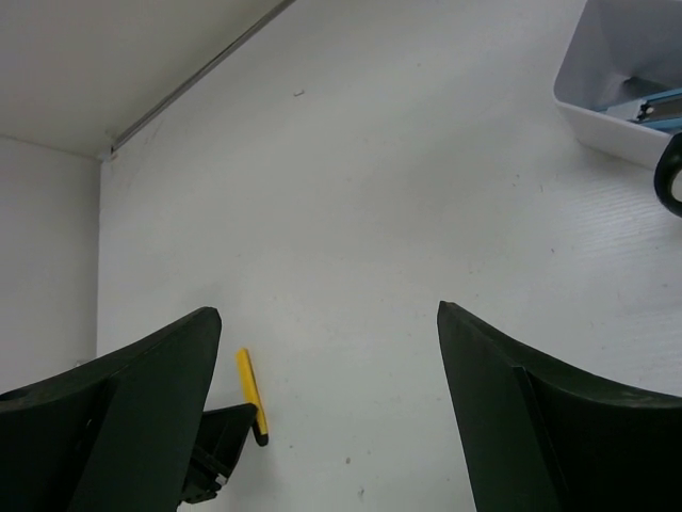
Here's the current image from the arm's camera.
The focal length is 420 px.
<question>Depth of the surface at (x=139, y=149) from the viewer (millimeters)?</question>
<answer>689 mm</answer>
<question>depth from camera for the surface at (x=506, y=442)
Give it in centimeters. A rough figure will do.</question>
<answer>9 cm</answer>
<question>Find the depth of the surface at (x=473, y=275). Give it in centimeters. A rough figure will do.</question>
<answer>31 cm</answer>
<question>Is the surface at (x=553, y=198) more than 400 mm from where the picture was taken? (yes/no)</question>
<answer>no</answer>
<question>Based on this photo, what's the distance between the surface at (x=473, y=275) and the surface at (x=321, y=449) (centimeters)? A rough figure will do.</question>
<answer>21 cm</answer>
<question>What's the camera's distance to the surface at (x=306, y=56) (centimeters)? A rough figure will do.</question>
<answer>45 cm</answer>
